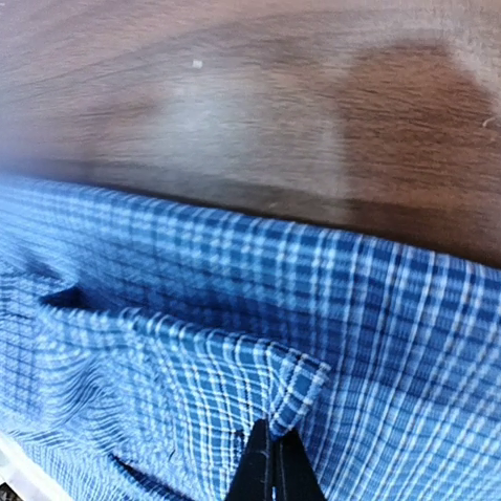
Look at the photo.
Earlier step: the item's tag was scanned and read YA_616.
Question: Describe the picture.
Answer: A black gripper is at a fold of blue and white checked fabric lying on a brown wood-grain surface.

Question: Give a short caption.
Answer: Gripper at folded blue checked fabric

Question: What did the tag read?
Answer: The tag read YA_616.

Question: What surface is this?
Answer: A brown wood-grain surface

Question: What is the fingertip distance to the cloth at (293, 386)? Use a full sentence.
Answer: Right now, the cloth at (293, 386) is 1.7 centimetres from the gripper tips.

